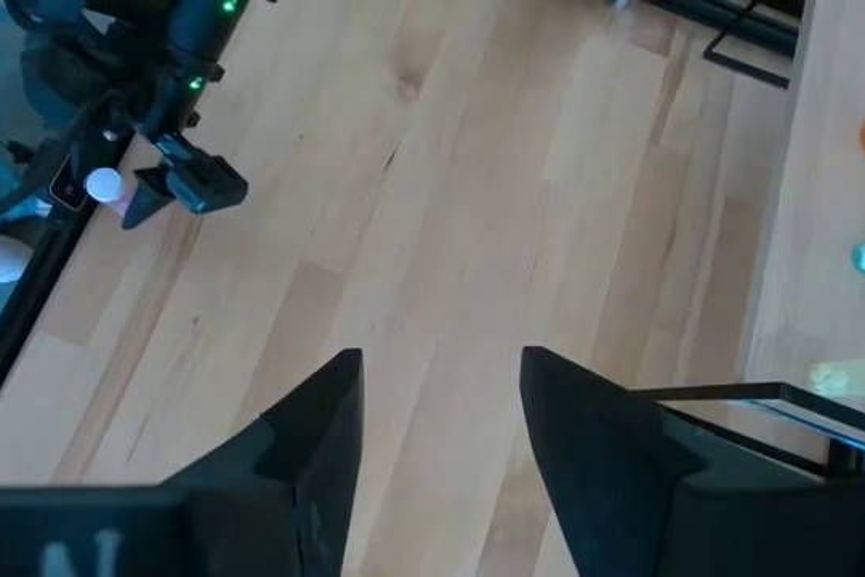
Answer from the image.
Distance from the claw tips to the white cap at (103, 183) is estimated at 15.7 inches.
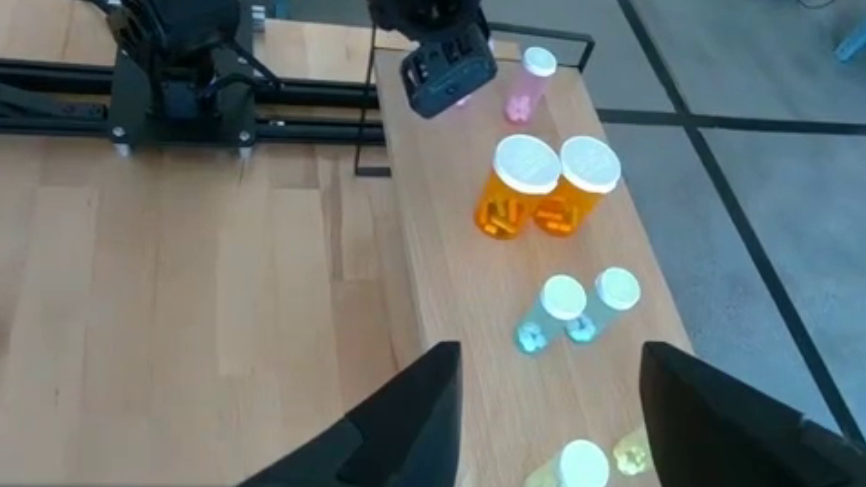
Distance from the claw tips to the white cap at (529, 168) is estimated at 11.6 inches.
